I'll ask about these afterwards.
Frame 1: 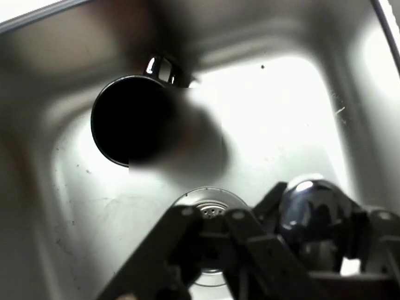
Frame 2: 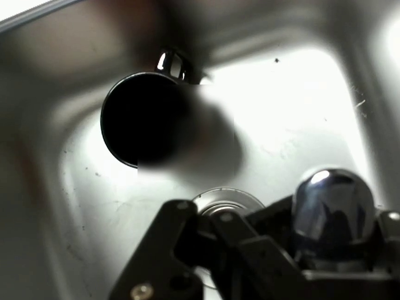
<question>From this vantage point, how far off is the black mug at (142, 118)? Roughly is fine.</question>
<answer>12 in</answer>
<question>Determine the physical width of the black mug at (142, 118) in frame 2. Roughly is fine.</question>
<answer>3 in</answer>
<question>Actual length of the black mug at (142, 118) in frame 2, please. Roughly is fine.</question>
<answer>5 in</answer>
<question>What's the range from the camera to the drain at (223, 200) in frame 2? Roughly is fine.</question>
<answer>16 in</answer>
